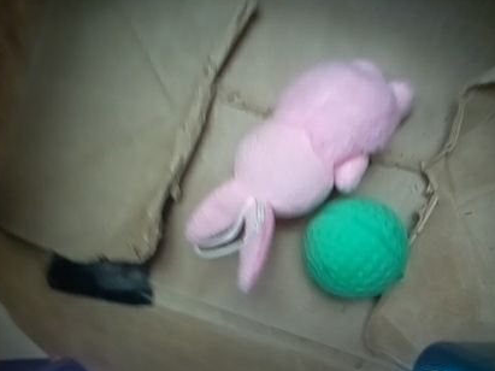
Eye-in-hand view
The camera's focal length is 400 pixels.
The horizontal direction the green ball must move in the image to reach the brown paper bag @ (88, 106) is left.
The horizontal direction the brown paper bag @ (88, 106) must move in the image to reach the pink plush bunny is right.
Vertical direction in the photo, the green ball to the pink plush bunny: up.
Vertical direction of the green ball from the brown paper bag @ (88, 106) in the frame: down
